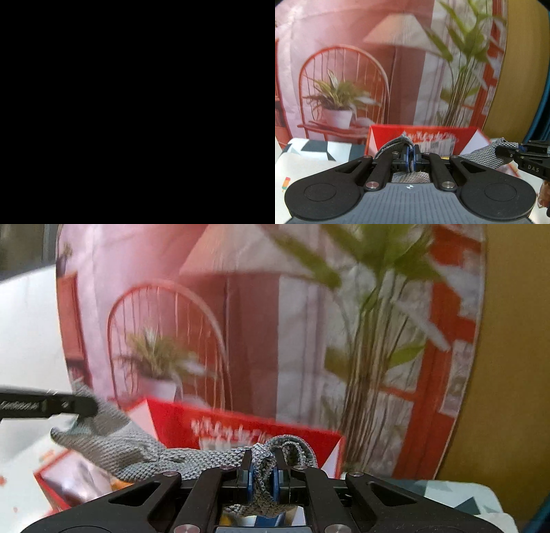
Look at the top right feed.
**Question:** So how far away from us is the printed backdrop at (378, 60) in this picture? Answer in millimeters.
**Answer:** 404 mm

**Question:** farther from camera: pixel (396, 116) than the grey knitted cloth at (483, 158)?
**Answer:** yes

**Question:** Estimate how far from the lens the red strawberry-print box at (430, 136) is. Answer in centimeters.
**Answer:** 32.5 cm

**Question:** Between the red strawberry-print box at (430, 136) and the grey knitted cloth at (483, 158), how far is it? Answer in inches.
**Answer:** 6.5 in

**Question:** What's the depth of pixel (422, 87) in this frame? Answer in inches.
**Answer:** 19.0 in

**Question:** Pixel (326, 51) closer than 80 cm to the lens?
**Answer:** yes

